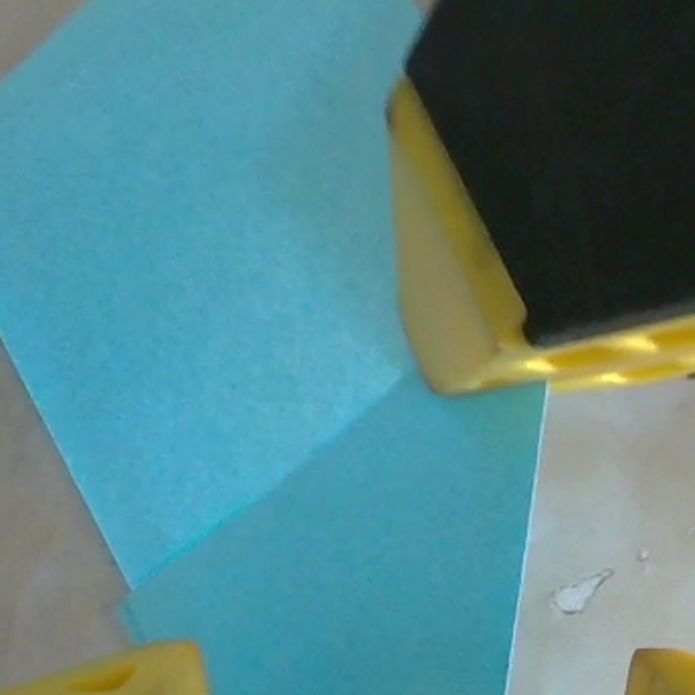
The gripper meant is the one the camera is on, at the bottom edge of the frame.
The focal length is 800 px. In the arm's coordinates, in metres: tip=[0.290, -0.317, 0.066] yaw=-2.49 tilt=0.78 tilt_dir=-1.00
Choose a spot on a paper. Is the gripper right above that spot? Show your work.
Paper: pixel (350, 611)
Where the gripper would land: (397, 680)
Error right in the picture ≈ -0.008 m
Error up in the picture ≈ 0.011 m
Picture right, in the arm's axes = (cos(yaw), sin(yaw)) = (cos(-2.49), sin(-2.49)) = (-0.795, -0.606)
Picture up, in the arm's axes = (-sin(yaw), cos(yaw)) = (0.606, -0.795)
Move = error right × picture right + error up × picture up = -0.008 × (-0.795, -0.606) + 0.011 × (0.606, -0.795) = (0.013, -0.004) m
Goal = tip + move = (0.290, -0.317) + (0.013, -0.004) = (0.303, -0.321) m
Distance to move = √(0.013² + (-0.004)²) = 0.014 m
Lined up (within 0.02 m)? 0.014 < 0.02, so yes
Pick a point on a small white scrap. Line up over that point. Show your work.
Small white scrap: pixel (574, 597)
Where the gripper would land: (397, 680)
Error right in the picture ≈ 0.034 m
Error up in the picture ≈ 0.015 m
Picture right, in the arm's axes = (cos(yaw), sin(yaw)) = (cos(-2.49), sin(-2.49)) = (-0.795, -0.606)
Picture up, in the arm's axes = (-sin(yaw), cos(yaw)) = (0.606, -0.795)
Move = error right × picture right + error up × picture up = 0.034 × (-0.795, -0.606) + 0.015 × (0.606, -0.795) = (-0.018, -0.033) m
Goal = tip + move = (0.290, -0.317) + (-0.018, -0.033) = (0.272, -0.350) m
Distance to move = √((-0.018)² + (-0.033)²) = 0.038 m
Lined up to begin with (within 0.02 m)? 0.038 ≥ 0.02, so no
